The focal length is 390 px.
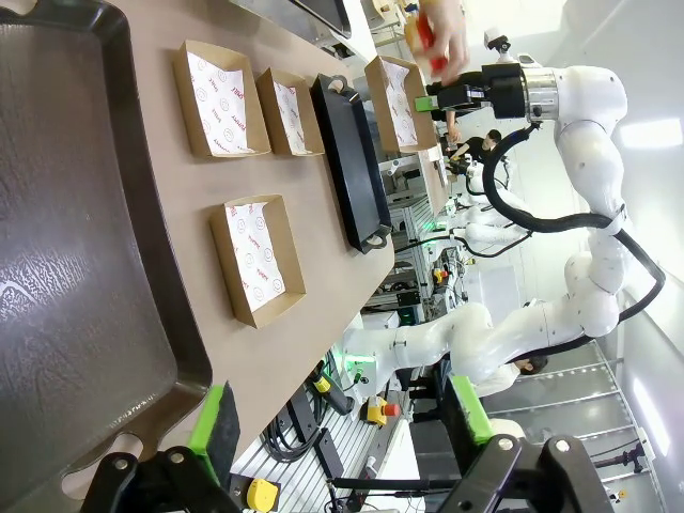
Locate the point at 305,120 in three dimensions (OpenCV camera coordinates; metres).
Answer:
(-0.067, -0.261, 0.680)

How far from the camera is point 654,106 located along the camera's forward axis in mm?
2215

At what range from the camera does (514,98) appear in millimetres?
509

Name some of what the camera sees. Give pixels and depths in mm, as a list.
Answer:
- brown tray (64, 268): 240 mm

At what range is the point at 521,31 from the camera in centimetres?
368.0

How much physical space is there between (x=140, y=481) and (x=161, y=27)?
1.512 feet

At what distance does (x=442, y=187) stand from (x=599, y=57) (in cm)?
236.1

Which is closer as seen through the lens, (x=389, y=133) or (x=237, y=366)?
(x=237, y=366)

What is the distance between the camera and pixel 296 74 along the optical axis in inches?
26.80

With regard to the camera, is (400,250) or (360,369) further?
(400,250)

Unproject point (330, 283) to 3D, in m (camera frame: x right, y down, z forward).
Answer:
(-0.019, 0.038, 0.676)

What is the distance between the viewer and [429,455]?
10.228ft

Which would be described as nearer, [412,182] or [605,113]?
[605,113]

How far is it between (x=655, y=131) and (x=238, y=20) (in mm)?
3354

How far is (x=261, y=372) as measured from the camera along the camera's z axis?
0.454 metres

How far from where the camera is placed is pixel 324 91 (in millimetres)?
770

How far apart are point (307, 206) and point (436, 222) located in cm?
238.1

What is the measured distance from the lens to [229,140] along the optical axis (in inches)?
18.15
